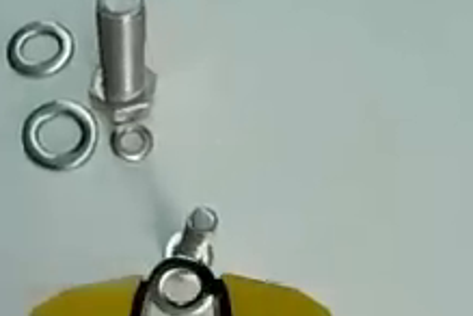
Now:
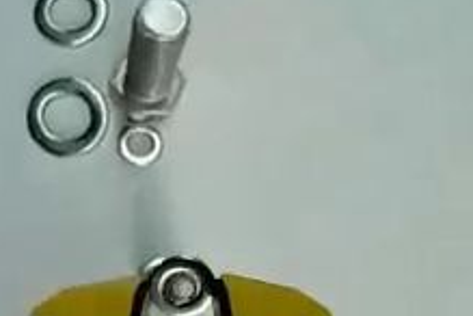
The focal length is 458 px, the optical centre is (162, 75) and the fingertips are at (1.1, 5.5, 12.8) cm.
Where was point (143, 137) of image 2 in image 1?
[133, 135]
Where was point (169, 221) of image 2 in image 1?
[172, 211]
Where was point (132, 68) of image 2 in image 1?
[106, 68]
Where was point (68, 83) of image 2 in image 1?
[52, 106]
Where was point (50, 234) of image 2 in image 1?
[66, 243]
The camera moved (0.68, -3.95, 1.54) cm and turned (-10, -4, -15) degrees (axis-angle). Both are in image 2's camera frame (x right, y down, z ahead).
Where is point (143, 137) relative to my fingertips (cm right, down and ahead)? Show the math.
In image 1: (133, 135)
Lens distortion: small
With the camera's turn undone = (133, 135) rotated by (10, 4, 15) degrees = (161, 50)
Parallax in y = 50 - 137 = -87 px
Pixels from centre = 50 - 75 = -25 px
Depth = (focal length * move down - pixels from centre * move ahead) / parallax = (458 * (-3.95) - (-25) * 1.54) / (-87) = (-1809.1 - (-38.5)) / (-87) = -1770.6 / (-87) = 20.4 cm
Right of the camera = (x - centre x) * depth / focal length = (143 - 162) * 20.4 / 458 = -0.8 cm
Down from the camera = (y - centre y) * depth / focal length = (137 - 75) * 20.4 / 458 = 2.8 cm
From the fingertips = (right, down, depth) - fingertips = (-0.8, 2.8, 20.4) - (1.1, 5.5, 12.8) = (-1.9, -2.7, 7.6) cm
Would closing now pinch that exact spot? no
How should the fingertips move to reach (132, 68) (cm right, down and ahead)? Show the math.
In image 1: (106, 68)
Lens distortion: small
With the camera's turn undone = (106, 68) rotated by (10, 4, 15) degrees = (151, -22)
Parallax in y = -22 - 68 = -90 px
Pixels from centre = -22 - 75 = -97 px
Depth = (focal length * move down - pixels from centre * move ahead) / parallax = (458 * (-3.95) - (-97) * 1.54) / (-90) = (-1809.1 - (-149.38)) / (-90) = -1659.72 / (-90) = 18.4 cm
Right of the camera = (x - centre x) * depth / focal length = (132 - 162) * 18.4 / 458 = -1.2 cm
Down from the camera = (y - centre y) * depth / focal length = (68 - 75) * 18.4 / 458 = -0.3 cm
From the fingertips = (right, down, depth) - fingertips = (-1.2, -0.3, 18.4) - (1.1, 5.5, 12.8) = (-2.3, -5.8, 5.6) cm
Would closing now pinch that exact spot? no
